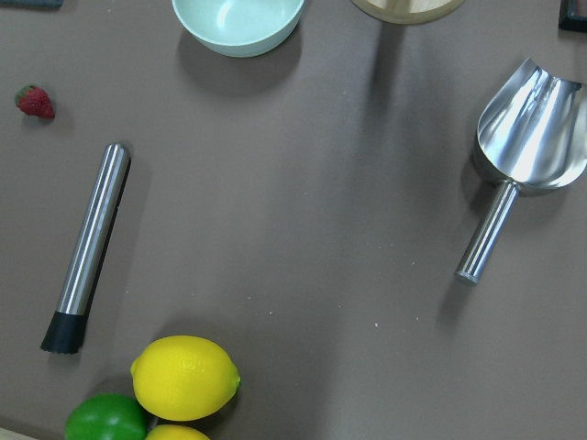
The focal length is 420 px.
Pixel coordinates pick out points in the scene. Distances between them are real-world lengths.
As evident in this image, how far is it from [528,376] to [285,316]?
21.6 cm

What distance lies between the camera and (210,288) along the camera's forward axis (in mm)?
404

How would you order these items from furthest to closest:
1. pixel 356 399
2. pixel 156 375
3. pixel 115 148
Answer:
pixel 115 148 > pixel 356 399 > pixel 156 375

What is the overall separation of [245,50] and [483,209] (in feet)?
0.89

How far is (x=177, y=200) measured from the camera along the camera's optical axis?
426 millimetres

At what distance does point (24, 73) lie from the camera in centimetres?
47.4

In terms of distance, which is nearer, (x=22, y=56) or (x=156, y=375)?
(x=156, y=375)

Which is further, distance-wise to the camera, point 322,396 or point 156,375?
point 322,396

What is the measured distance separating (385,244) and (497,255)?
0.10 m

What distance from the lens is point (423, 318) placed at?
15.01 inches

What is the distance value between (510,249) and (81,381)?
1.366 ft

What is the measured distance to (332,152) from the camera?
0.42 m

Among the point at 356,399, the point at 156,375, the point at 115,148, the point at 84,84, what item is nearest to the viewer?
the point at 156,375

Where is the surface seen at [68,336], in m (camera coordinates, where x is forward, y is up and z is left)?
(0.387, -0.108, 0.207)

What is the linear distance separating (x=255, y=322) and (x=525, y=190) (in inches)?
10.35

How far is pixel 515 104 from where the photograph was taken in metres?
0.39

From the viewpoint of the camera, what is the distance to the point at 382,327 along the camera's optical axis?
38.3 centimetres

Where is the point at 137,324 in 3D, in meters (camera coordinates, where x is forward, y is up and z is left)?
(0.404, -0.101, 0.150)

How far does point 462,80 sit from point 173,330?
1.227 ft

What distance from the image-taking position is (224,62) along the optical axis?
1.488 ft

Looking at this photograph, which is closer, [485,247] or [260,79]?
[485,247]

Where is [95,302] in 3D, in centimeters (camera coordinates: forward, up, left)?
(41.2, -8.2, 19.3)

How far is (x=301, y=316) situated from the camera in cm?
39.1
